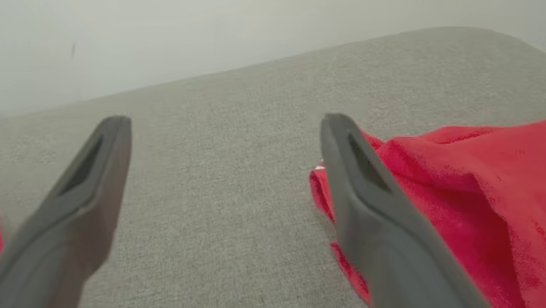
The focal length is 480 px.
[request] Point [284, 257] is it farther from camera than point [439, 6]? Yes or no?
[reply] no
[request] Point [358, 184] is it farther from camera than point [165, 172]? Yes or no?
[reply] no
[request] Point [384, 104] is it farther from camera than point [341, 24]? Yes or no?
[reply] no
